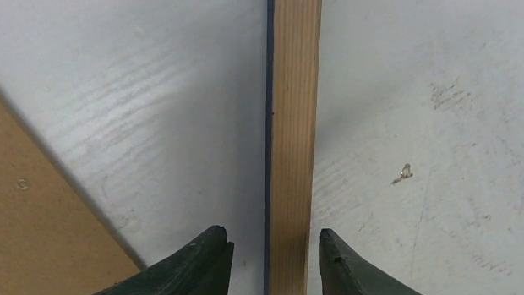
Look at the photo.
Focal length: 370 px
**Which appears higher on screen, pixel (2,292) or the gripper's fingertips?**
the gripper's fingertips

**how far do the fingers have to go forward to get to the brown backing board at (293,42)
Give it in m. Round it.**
0.04 m

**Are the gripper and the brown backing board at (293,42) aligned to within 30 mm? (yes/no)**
no

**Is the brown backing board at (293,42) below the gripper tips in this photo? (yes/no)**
no

